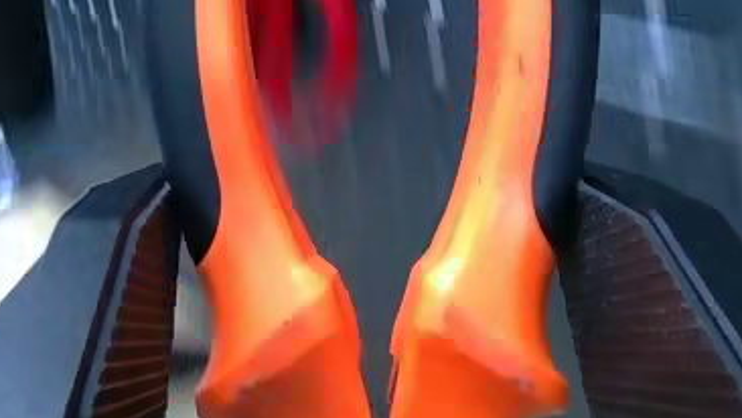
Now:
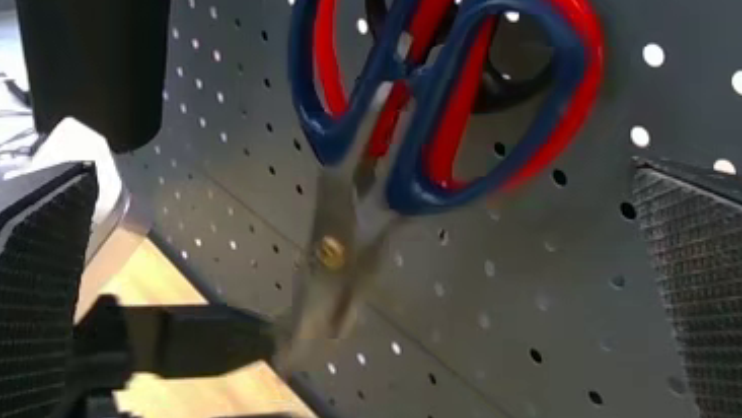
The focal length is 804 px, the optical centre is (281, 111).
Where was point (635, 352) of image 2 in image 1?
hidden
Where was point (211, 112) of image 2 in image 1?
[99, 82]
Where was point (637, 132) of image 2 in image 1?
hidden
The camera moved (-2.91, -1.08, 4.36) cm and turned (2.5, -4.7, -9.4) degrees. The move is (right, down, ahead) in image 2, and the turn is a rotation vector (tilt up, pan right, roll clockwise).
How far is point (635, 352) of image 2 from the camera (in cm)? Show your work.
Match in image 1: hidden, so can't triangulate
Depth ≈ 24.0 cm
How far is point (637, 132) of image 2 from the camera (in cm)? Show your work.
Match in image 1: hidden, so can't triangulate
Depth ≈ 21.2 cm
